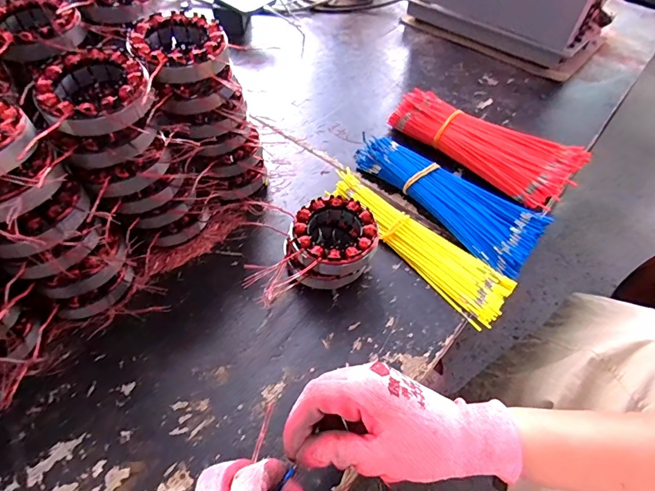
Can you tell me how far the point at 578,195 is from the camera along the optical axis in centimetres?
129.0

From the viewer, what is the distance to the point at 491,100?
2.192 feet

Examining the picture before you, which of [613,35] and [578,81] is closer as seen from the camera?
[578,81]

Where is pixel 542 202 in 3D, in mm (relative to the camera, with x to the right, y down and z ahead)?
(260, -52, 497)

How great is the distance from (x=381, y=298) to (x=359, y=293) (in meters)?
0.024

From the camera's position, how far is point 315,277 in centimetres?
41.5

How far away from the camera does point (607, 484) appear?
27.7 cm

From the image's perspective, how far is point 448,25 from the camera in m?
0.797

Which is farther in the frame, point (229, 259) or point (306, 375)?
point (229, 259)

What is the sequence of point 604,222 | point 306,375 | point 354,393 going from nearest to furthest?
point 354,393
point 306,375
point 604,222

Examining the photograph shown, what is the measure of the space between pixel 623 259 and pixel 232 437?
124.4 centimetres

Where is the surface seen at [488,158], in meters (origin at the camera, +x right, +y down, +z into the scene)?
(0.207, -0.111, 0.525)

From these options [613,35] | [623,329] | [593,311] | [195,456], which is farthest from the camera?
[613,35]

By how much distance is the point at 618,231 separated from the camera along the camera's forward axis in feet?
4.060

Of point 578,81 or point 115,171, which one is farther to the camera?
point 578,81

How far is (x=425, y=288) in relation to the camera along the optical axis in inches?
17.37

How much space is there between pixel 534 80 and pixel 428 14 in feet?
0.844

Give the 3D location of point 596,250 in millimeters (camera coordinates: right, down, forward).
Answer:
(784, 15, 1194)

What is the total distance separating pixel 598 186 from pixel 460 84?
35.19 inches

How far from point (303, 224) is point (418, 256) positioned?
0.135m

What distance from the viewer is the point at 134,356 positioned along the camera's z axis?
39.0cm

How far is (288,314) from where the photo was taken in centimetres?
42.0

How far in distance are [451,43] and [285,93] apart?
1.197 ft
